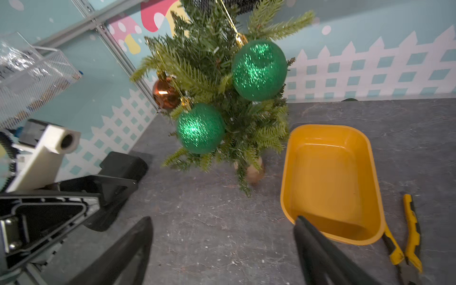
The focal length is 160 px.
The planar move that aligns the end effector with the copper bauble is 91 millimetres left and 34 millimetres up.
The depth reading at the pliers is 264 millimetres.
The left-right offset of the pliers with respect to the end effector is 300 millimetres right.
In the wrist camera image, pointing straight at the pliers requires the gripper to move down.
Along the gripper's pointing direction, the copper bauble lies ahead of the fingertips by 172 millimetres.
